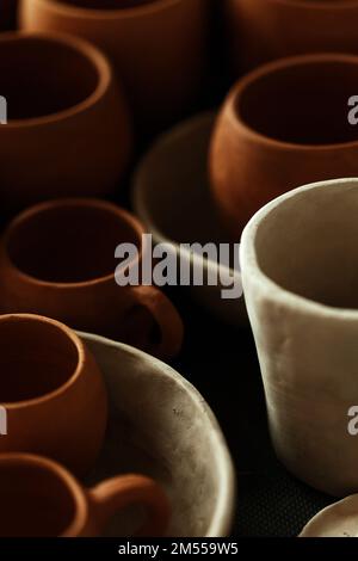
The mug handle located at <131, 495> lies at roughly 708 mm from the camera.
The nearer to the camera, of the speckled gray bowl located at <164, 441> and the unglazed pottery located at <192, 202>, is the speckled gray bowl.
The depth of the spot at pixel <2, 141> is 887 mm.
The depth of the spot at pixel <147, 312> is 864 mm.
